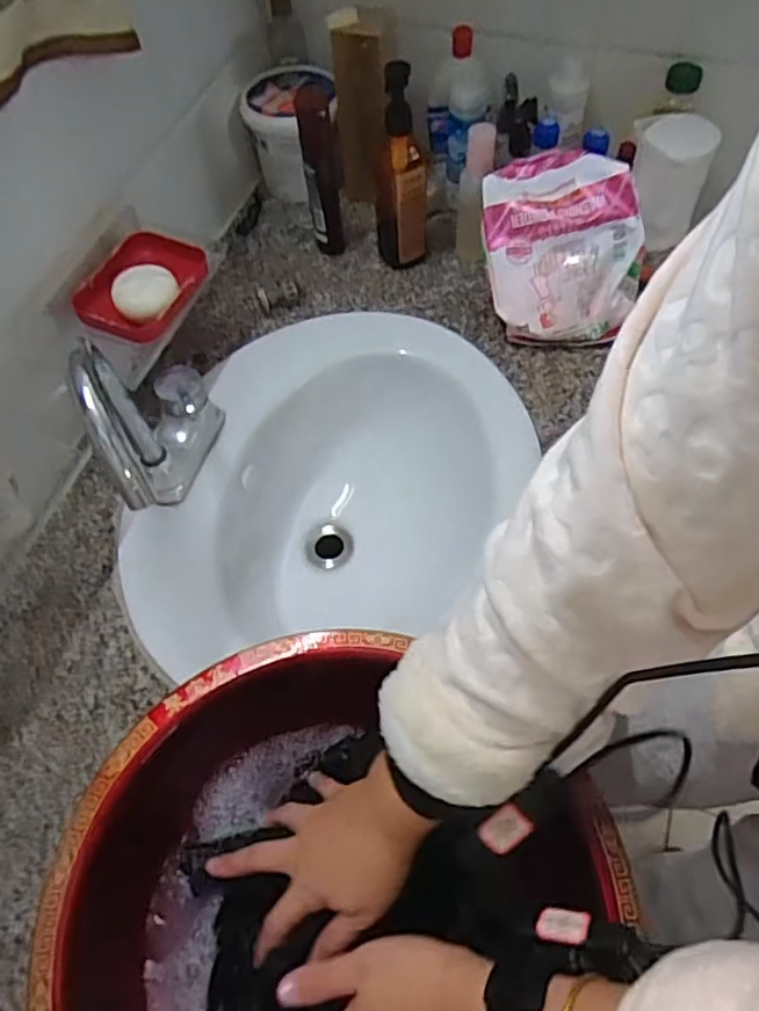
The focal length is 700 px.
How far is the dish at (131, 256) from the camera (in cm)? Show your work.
Endpoints: (179, 240), (104, 332)
Real size ≈ 12.3 cm
Size in pixels = √((179 - 104)² + (332 - 240)²) = 119 px
Depth = focal length · real size / size in pixels = 700 · 12.3 / 119 = 72.4 cm
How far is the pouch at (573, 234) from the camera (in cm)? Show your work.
Endpoints: (562, 149), (562, 341)
Real size ≈ 22.0 cm
Size in pixels = 341 - 149 = 192 px
Depth = focal length · real size / size in pixels = 700 · 22.0 / 192 = 80.2 cm
